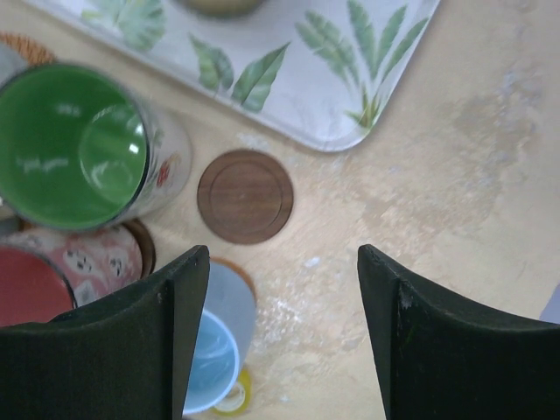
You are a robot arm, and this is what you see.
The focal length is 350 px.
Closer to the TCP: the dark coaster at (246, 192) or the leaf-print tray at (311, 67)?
The dark coaster
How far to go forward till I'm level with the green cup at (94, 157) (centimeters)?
15.0 cm
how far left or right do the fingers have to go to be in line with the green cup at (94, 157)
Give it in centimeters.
Left 17.0 cm
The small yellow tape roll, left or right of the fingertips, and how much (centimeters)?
Left 5.1 cm
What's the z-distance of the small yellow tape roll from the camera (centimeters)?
34.1 cm
